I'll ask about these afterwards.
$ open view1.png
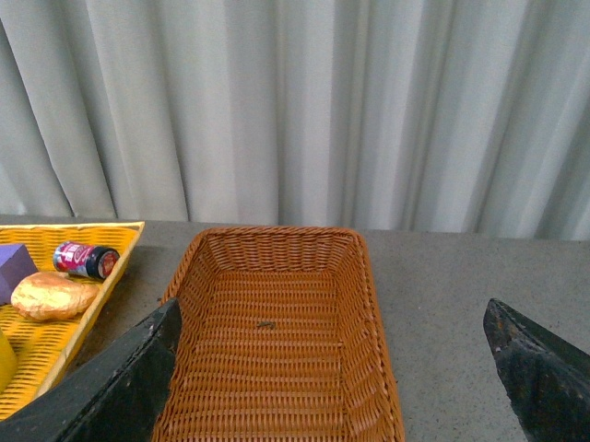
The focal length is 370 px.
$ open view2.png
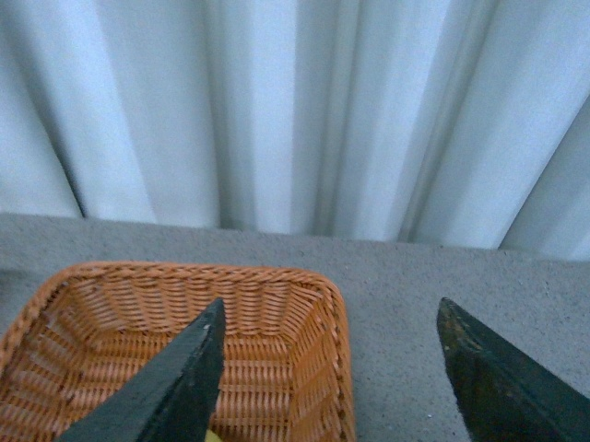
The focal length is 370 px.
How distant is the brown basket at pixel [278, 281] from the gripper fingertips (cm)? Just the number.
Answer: 21.3
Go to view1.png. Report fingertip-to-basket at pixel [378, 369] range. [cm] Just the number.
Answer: 26.9
